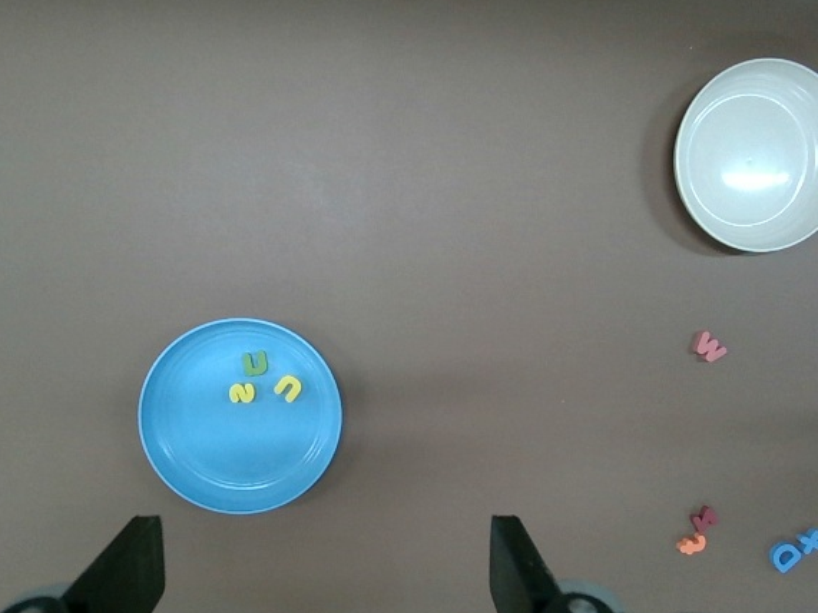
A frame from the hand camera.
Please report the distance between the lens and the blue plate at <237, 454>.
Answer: 0.568 metres
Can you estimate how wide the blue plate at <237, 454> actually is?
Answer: 0.198 metres
